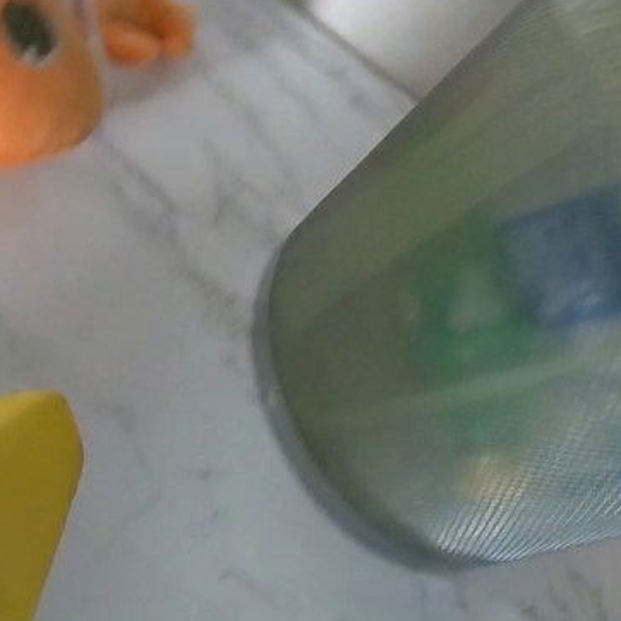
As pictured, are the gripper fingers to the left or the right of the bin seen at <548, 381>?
left
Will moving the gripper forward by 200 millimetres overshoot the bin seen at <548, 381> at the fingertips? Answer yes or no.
yes
